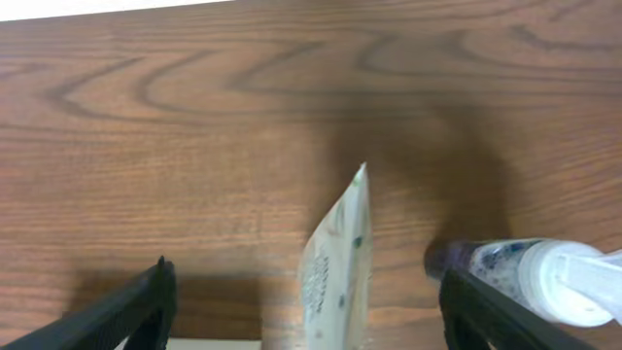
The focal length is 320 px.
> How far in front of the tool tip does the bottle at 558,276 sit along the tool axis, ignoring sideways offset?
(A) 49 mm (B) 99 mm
A
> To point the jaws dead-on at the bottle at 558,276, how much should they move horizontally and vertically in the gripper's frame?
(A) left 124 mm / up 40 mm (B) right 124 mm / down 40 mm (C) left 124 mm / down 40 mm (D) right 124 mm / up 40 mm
B
